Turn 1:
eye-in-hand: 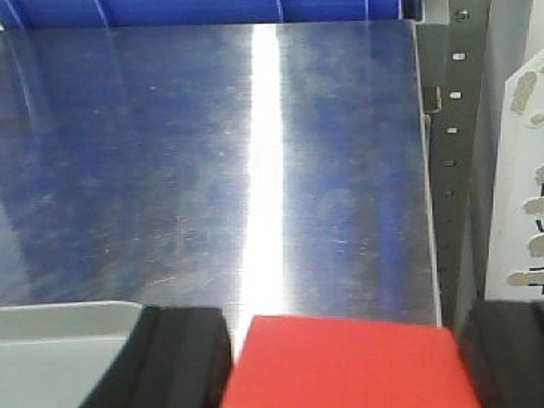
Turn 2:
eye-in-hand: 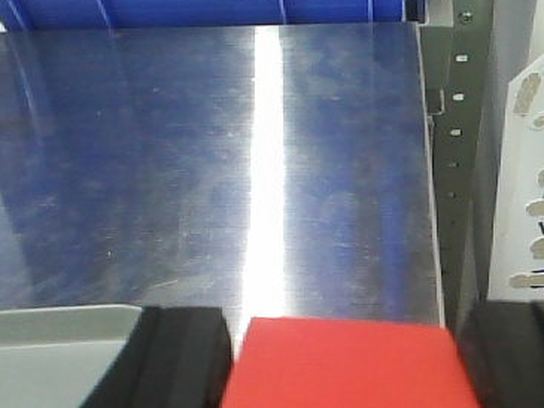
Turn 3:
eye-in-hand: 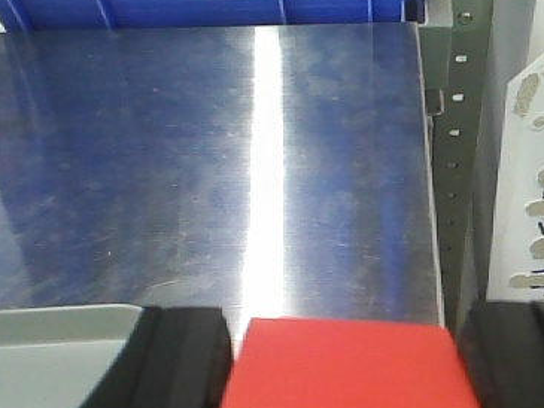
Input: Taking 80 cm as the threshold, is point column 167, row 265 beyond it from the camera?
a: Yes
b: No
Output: b
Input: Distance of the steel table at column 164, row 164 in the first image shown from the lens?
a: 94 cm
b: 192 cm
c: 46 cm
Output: c
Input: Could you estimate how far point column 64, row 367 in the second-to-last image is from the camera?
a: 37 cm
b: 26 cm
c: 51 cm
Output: a
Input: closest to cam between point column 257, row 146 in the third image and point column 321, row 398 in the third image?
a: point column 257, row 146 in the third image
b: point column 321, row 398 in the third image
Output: b
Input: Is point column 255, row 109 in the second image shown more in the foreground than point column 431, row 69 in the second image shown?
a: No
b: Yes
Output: b
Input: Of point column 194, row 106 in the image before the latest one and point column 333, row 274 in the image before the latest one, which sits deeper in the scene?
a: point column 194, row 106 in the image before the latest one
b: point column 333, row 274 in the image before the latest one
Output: a
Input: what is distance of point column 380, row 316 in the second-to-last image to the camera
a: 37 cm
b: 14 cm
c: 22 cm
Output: a
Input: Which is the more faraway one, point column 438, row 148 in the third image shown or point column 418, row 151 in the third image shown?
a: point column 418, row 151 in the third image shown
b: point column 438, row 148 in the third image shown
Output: b
